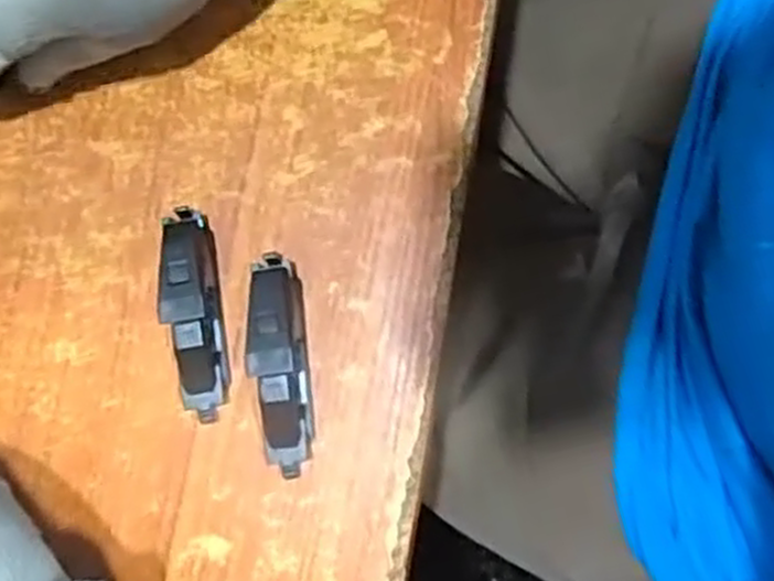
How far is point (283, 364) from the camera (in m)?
0.323
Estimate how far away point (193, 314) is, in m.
0.331
